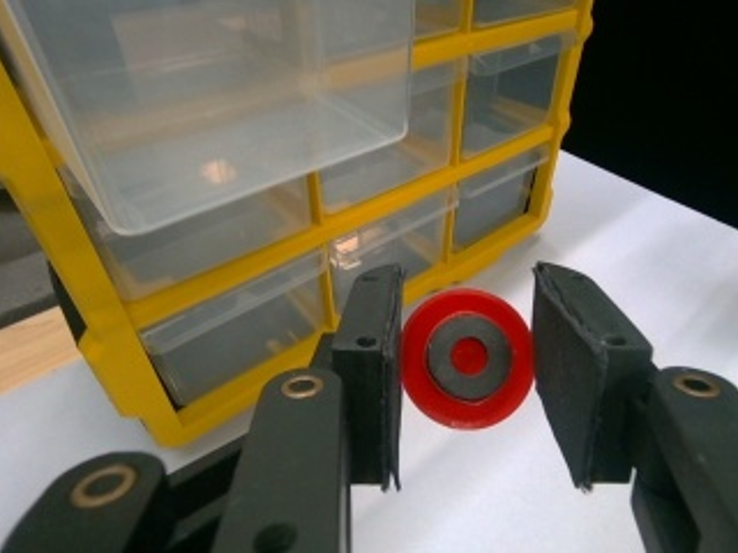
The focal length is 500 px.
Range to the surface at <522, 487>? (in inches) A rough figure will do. 12
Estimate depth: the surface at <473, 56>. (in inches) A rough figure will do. 13
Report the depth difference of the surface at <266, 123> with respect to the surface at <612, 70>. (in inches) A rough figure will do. -33
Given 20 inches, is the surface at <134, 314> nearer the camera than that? yep
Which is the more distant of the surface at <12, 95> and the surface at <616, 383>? surface at <12, 95>
